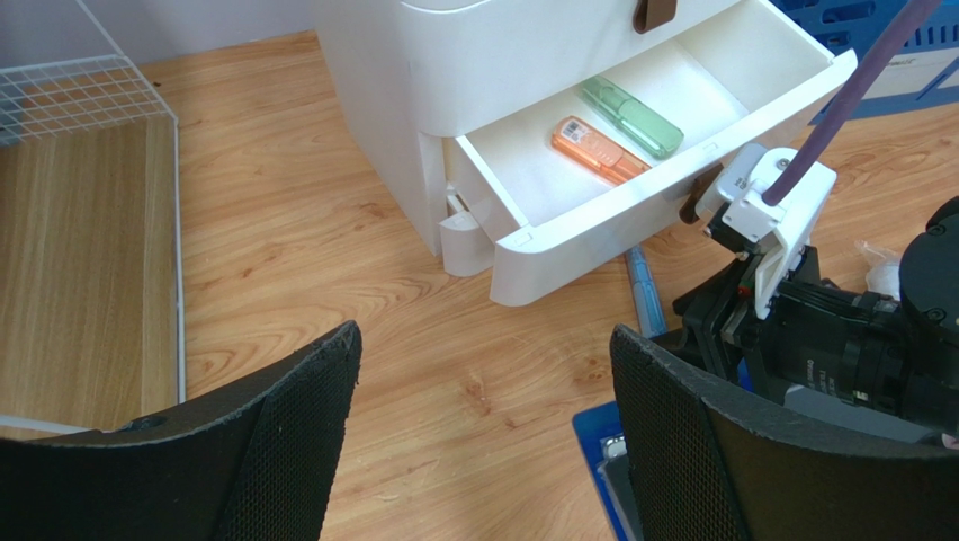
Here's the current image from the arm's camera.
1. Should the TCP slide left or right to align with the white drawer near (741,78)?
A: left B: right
B
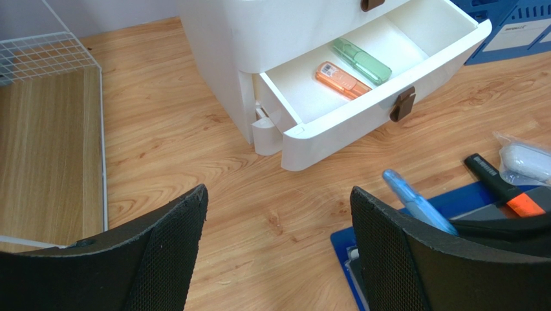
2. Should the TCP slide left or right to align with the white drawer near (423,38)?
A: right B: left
A
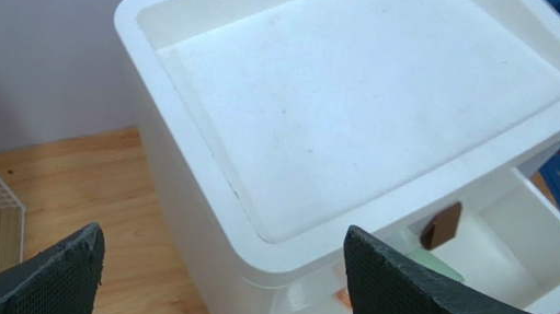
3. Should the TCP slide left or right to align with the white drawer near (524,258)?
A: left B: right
B
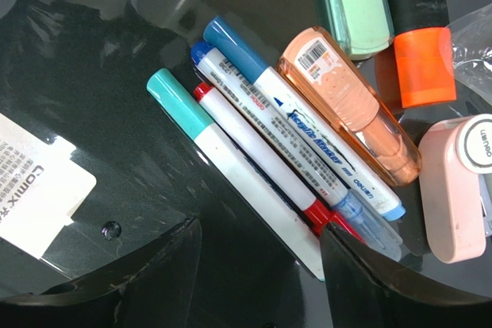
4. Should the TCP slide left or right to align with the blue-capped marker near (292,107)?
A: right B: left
A
